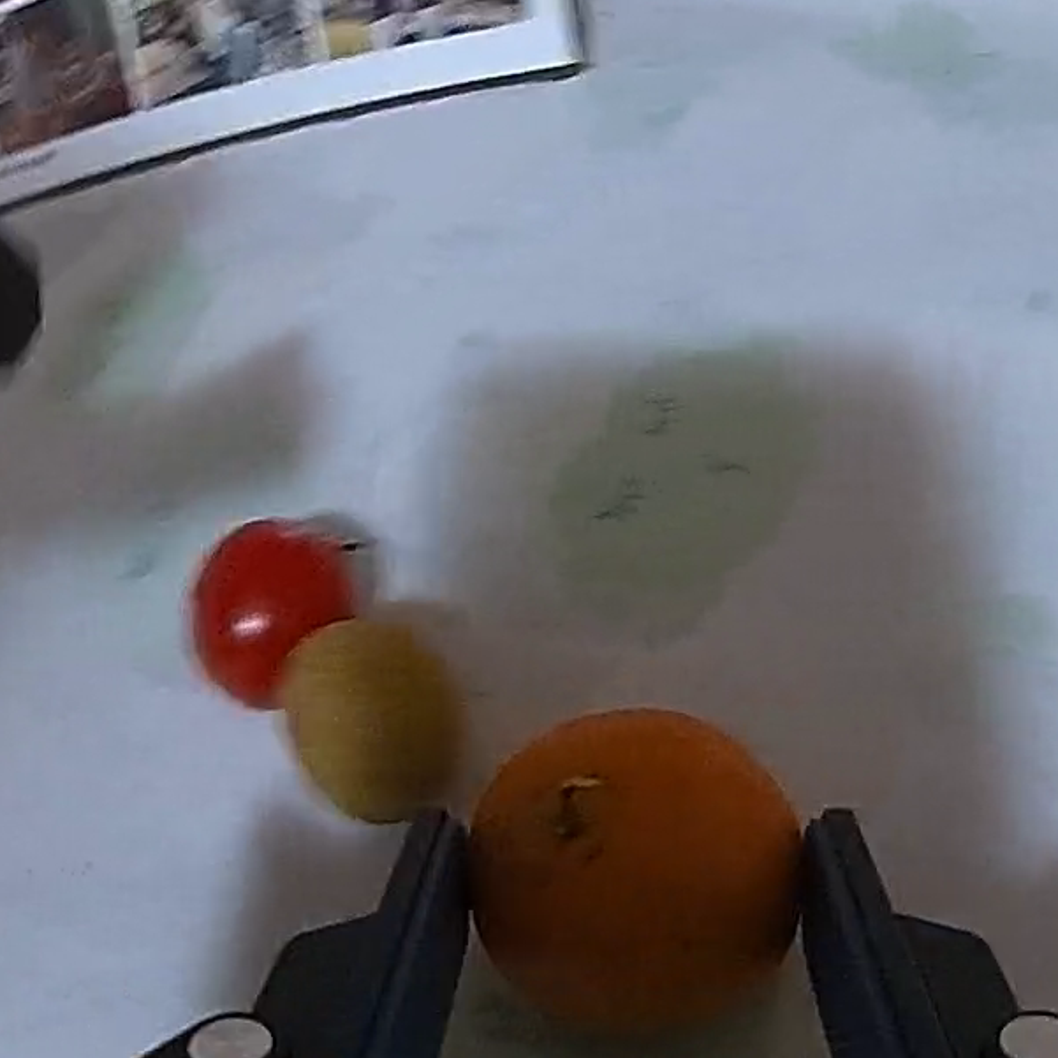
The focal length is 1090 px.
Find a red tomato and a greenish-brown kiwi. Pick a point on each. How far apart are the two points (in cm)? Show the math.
Red tomato: at (270, 608), depth ≈ 15.3 cm
Greenish-brown kiwi: at (370, 722), depth ≈ 13.7 cm
Difference across the image ≈ 2.4 cm
Depth difference = 15.3 − 13.7 = 1.6 cm
Total distance = √(difference across the image² + depth difference²) = √(2.4² + 1.6²) = 2.9 cm
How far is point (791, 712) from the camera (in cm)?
15.1
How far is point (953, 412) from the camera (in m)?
0.19
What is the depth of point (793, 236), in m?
0.23
